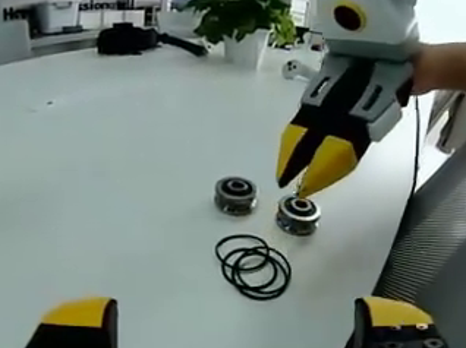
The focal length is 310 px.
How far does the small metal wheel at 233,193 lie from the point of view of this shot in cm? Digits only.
29.9

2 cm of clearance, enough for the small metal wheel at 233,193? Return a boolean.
False

